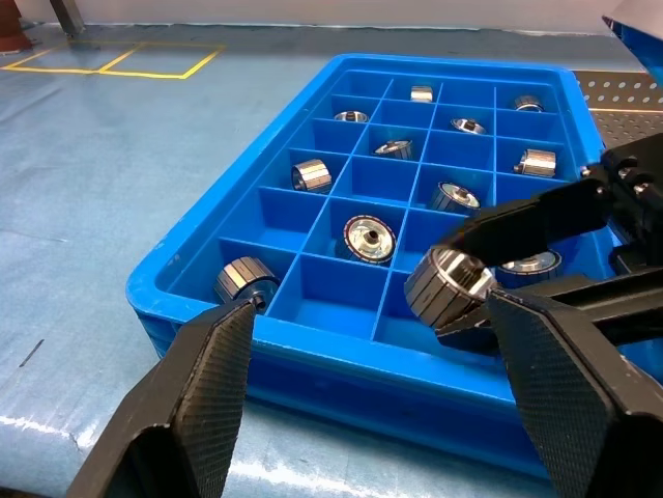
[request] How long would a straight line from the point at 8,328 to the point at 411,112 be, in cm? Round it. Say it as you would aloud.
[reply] thirty-three centimetres
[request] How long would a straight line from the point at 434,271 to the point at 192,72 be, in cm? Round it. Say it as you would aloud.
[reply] fifty-three centimetres
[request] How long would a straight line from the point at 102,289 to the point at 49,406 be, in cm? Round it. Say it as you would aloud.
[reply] eight centimetres
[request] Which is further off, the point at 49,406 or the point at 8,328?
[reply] the point at 8,328
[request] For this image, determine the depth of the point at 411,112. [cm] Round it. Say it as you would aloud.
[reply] thirty-five centimetres
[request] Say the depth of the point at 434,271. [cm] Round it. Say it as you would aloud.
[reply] sixteen centimetres
